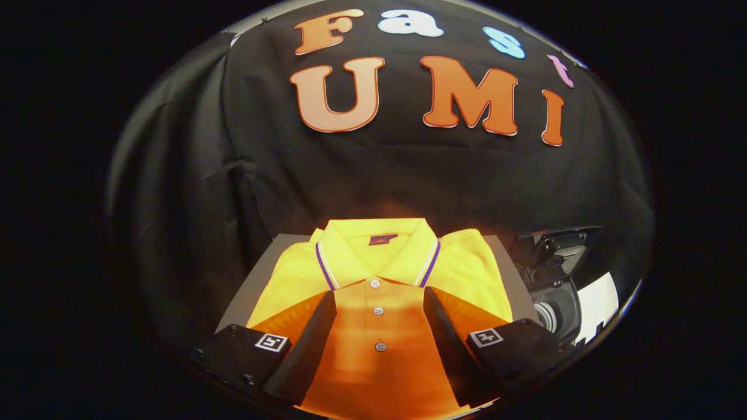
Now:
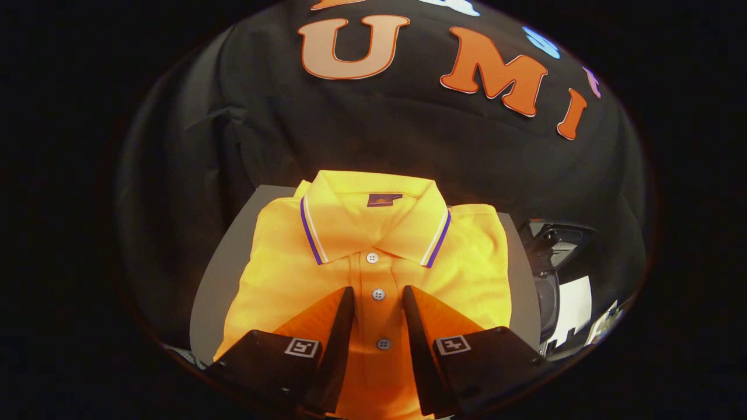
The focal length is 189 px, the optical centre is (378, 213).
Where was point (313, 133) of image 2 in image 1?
[320, 184]
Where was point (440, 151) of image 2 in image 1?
[437, 189]
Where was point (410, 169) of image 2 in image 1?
[410, 206]
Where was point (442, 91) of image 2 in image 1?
[427, 131]
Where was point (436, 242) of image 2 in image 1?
[428, 267]
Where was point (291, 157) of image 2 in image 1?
[302, 207]
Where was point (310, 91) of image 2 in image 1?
[311, 145]
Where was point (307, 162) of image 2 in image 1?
[317, 210]
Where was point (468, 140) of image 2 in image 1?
[461, 173]
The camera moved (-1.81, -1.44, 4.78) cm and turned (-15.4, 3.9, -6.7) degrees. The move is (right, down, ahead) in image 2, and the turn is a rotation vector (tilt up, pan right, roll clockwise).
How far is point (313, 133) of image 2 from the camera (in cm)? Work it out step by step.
Same point in image 1: (320, 184)
Lens distortion: too large to triangulate
Estimated depth ≈ 59.6 cm
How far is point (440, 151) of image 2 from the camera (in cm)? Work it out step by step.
Same point in image 1: (437, 189)
Lens distortion: too large to triangulate
Estimated depth ≈ 62.4 cm
